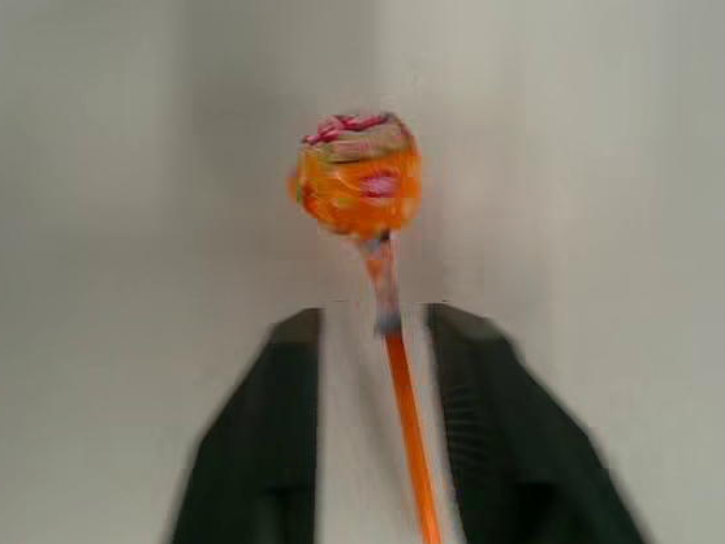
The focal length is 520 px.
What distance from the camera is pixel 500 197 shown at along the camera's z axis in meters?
0.122

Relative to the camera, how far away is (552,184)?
0.407ft

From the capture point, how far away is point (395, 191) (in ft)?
0.330

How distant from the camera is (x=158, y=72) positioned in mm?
127

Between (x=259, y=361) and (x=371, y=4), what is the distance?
0.099m

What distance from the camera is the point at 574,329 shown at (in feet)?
0.384

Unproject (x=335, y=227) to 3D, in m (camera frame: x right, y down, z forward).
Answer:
(-0.006, -0.009, 0.106)

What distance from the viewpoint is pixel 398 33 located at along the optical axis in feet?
0.423

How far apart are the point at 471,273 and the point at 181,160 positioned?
0.239ft

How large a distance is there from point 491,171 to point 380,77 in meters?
0.035

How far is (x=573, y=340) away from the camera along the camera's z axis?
0.117 m

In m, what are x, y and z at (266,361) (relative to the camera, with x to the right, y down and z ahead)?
(-0.014, 0.013, 0.076)

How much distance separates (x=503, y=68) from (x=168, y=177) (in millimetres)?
86

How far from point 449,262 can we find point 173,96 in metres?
0.078

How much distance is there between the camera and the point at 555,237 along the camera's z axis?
0.122 m

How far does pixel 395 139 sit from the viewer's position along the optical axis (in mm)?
102

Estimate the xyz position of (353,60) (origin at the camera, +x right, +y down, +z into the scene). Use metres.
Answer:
(-0.002, -0.052, 0.127)

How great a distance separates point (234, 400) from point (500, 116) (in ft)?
0.306
